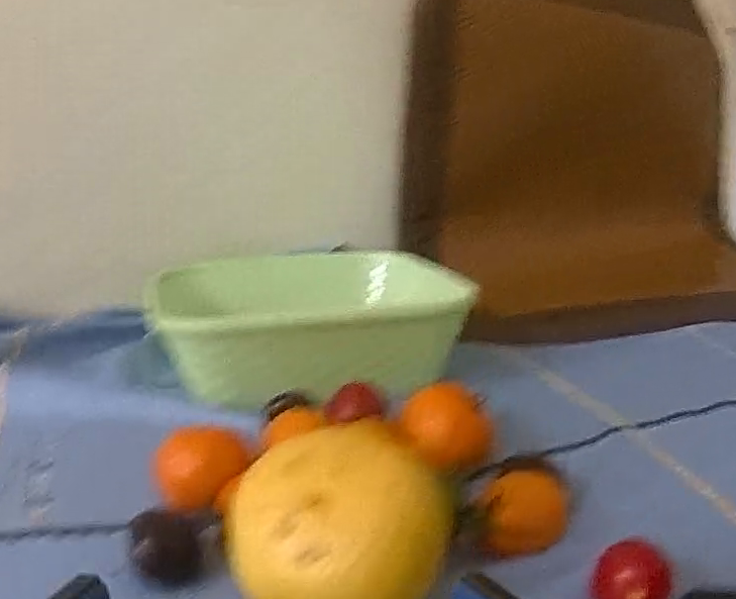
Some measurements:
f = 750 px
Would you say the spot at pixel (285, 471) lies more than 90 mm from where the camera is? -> Yes.
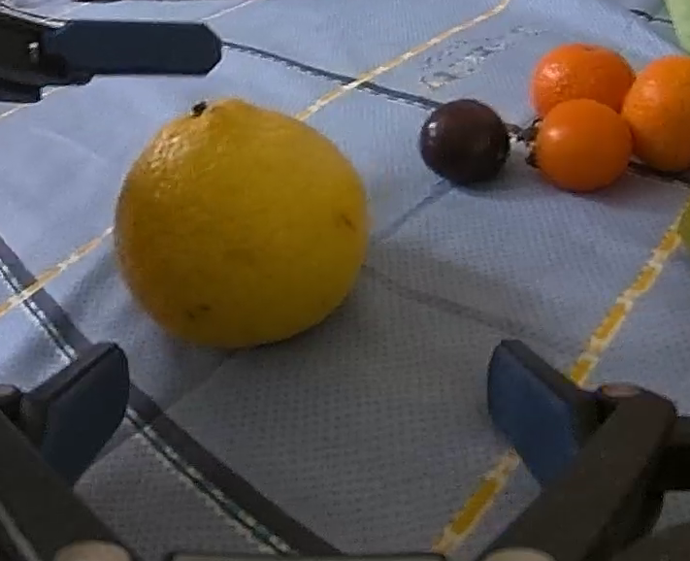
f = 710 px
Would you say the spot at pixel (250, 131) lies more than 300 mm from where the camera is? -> No.
